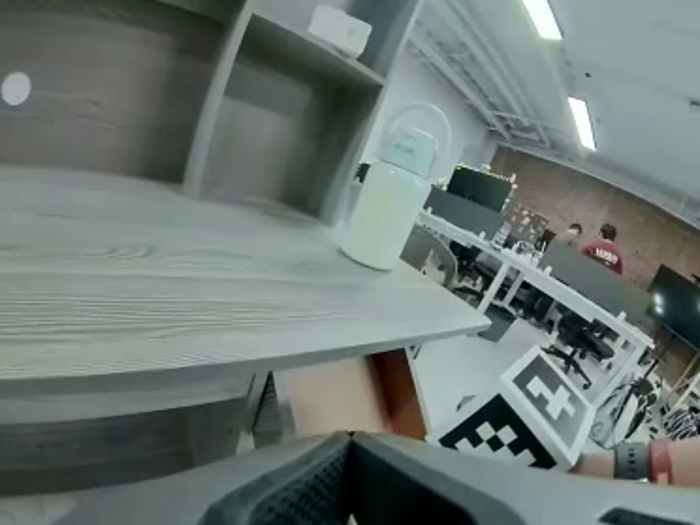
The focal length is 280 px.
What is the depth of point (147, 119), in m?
0.348
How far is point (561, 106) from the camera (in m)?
2.552
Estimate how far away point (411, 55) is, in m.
2.813
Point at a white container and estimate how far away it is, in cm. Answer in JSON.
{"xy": [394, 194], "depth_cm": 32.4}
